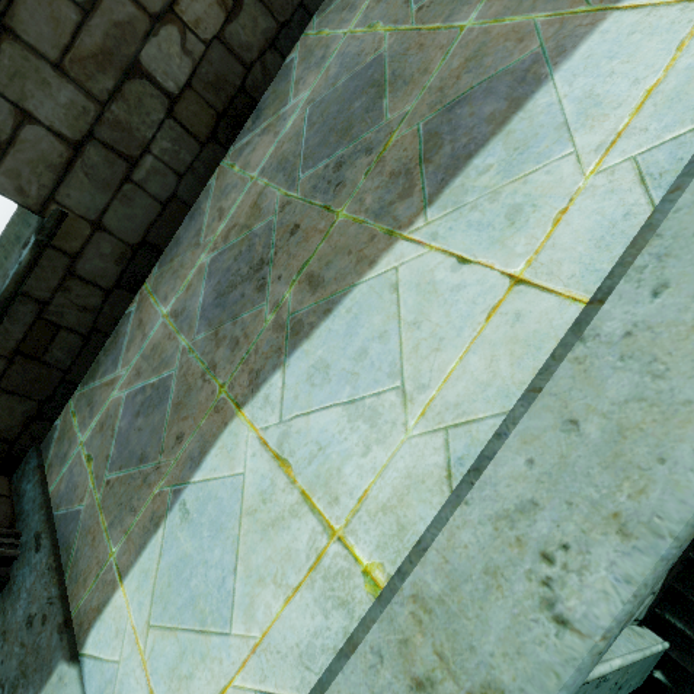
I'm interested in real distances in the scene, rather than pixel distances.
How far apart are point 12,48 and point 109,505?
9.52 ft

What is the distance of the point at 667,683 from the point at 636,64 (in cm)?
556

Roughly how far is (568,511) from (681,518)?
0.82ft

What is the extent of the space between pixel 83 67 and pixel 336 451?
10.5 feet

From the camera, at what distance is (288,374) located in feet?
7.60

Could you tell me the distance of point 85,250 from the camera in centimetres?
370

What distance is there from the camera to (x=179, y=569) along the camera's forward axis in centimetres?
222

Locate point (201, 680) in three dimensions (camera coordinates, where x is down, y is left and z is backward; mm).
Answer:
(1393, 606, -1846)

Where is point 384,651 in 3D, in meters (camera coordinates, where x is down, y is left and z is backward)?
(0.93, -0.12, -1.34)

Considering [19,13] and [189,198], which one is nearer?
[19,13]

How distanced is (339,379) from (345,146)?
1.54 metres

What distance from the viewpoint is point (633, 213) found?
1551 mm

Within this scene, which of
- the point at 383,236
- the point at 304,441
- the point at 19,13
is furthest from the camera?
the point at 19,13

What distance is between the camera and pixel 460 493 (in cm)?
141

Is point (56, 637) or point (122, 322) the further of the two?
point (122, 322)

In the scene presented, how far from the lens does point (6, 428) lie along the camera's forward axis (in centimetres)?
384

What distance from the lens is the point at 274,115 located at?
146 inches

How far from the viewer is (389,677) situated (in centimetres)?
130

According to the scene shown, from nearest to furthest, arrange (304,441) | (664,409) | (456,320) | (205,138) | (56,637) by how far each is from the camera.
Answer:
(664,409)
(456,320)
(304,441)
(56,637)
(205,138)

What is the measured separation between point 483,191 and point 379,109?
1127mm

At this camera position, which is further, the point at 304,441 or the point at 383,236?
the point at 383,236

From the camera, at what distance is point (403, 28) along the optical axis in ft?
9.86

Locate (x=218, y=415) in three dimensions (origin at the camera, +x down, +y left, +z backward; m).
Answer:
(0.38, 0.70, -2.55)
